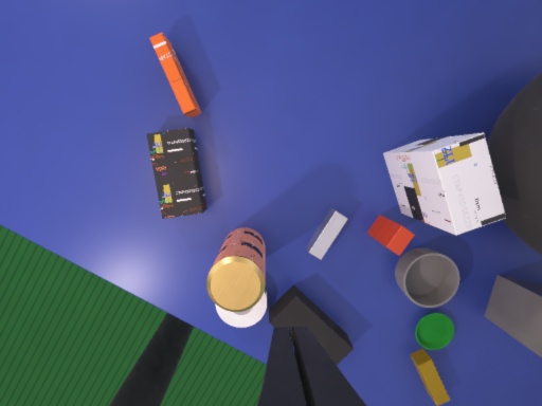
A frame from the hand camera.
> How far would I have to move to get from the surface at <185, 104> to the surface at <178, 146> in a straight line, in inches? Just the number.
1.9
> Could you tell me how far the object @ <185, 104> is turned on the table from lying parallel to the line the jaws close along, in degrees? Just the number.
68
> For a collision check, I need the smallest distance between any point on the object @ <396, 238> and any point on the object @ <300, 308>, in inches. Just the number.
4.5
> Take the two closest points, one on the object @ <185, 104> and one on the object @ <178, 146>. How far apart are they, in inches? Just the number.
0.6
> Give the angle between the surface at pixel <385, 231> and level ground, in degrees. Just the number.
90
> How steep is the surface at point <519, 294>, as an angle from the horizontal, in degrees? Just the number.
90
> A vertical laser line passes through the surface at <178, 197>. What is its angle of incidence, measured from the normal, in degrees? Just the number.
0
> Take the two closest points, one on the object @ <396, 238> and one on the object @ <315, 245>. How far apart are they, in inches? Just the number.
1.5
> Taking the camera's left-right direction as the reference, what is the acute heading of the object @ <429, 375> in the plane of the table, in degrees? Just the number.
64
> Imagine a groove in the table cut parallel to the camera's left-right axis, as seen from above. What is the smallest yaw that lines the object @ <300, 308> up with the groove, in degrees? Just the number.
44
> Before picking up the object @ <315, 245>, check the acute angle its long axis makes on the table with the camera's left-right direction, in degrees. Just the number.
58
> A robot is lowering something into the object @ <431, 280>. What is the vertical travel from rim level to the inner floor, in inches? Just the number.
1.2
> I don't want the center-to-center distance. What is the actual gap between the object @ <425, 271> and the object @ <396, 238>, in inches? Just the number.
1.5
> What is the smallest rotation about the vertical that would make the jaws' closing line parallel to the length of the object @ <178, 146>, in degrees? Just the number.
83
